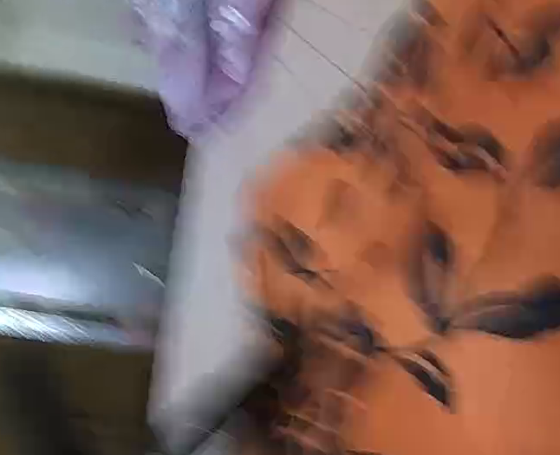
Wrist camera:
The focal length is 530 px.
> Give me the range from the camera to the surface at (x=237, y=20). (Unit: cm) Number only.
55.7
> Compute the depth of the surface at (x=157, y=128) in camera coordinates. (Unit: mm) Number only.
1201
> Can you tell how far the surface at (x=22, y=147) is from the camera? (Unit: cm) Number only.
107.5
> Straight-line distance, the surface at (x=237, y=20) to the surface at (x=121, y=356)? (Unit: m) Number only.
0.731
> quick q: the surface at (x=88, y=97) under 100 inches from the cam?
Yes.
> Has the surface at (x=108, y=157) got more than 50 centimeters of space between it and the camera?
Yes.
